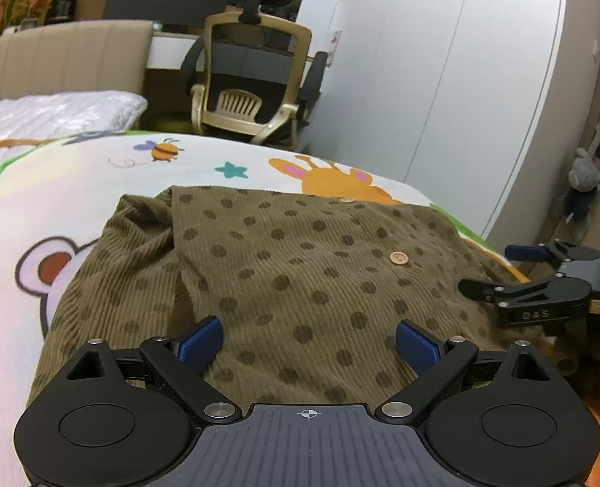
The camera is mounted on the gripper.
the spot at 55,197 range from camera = 0.228 meters
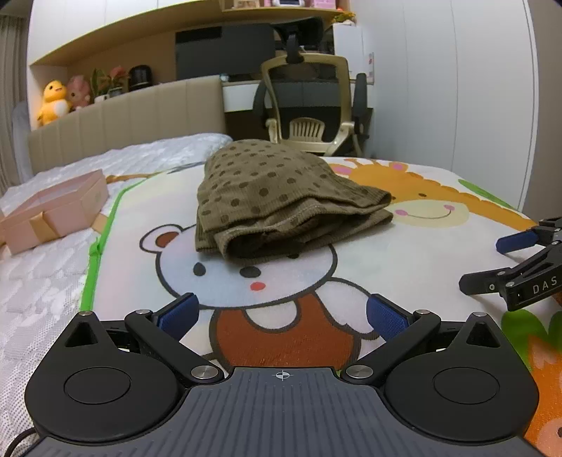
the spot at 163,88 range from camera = 1.201 meters
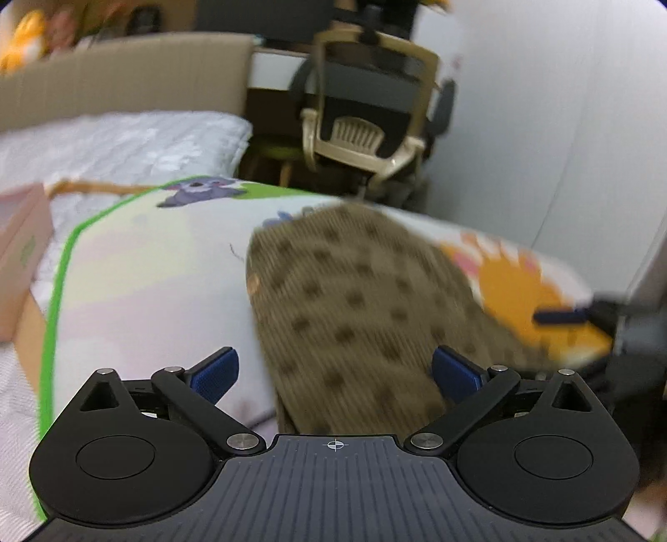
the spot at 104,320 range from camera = 0.182 meters
